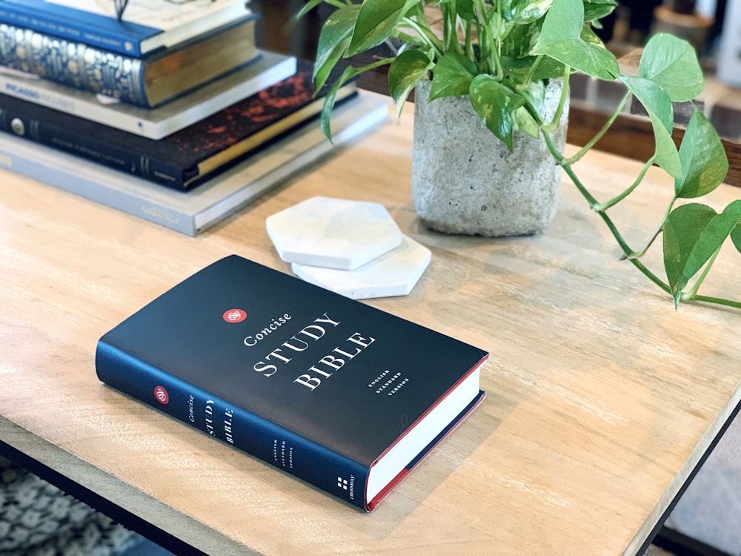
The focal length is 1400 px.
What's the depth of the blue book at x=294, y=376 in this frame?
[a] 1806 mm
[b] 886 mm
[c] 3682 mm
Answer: b
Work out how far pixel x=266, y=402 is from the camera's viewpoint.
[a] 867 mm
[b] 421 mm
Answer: a
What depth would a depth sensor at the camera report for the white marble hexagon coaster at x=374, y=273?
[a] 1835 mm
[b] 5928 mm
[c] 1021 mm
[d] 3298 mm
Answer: c
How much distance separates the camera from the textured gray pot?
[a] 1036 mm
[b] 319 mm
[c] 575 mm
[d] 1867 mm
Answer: a
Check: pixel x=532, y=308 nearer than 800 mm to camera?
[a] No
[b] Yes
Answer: a
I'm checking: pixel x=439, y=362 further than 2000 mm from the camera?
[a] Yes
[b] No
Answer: b
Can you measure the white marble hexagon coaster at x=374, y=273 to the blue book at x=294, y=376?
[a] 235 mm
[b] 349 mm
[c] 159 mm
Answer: c
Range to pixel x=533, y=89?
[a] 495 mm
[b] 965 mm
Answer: b
